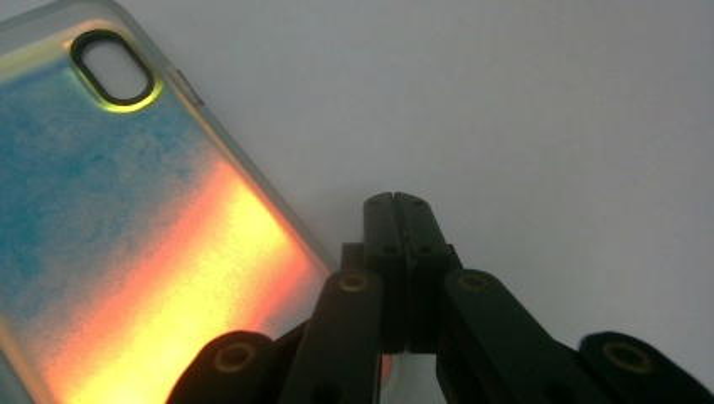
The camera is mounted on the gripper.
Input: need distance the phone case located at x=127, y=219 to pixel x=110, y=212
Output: about 0.4 cm
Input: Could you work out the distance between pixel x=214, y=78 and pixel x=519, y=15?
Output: about 13.5 cm
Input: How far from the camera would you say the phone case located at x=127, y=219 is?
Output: about 8.7 cm
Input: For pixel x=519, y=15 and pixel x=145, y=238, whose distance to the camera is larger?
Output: pixel x=519, y=15
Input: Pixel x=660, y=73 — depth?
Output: about 17.0 cm
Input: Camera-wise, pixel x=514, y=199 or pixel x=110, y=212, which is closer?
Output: pixel x=110, y=212
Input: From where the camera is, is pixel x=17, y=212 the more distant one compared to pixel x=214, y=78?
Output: no
